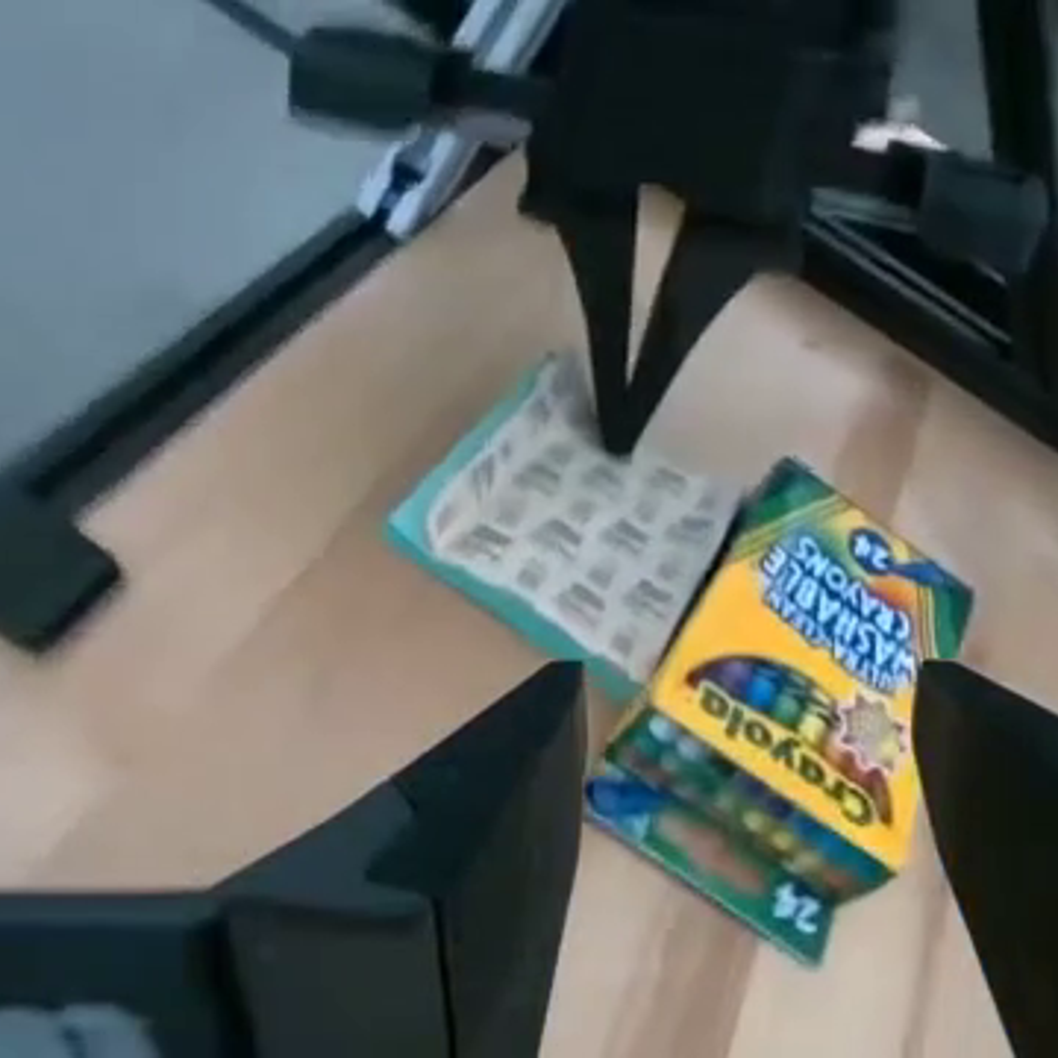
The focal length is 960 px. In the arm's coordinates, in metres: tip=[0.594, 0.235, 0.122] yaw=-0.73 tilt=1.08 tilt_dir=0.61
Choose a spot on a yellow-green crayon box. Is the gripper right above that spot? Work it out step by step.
Yellow-green crayon box: at (753, 783)
Where the gripper would land: (479, 958)
Gap right in the picture ≈ 0.052 m
Gap up in the picture ≈ 0.037 m
Picture right, in the arm's axes = (cos(yaw), sin(yaw)) = (cos(-0.73), sin(-0.73)) = (0.745, -0.667)
Picture up, in the arm's axes = (-sin(yaw), cos(yaw)) = (0.667, 0.745)
Move = gap right × picture right + gap up × picture up = 0.052 × (0.745, -0.667) + 0.037 × (0.667, 0.745) = (0.063, -0.007) m
Target = tip + move = (0.594, 0.235) + (0.063, -0.007) = (0.657, 0.228) m
Distance to move = √(0.063² + (-0.007)²) = 0.063 m
Lined up (within 0.02 m)? 0.063 ≥ 0.02, so no
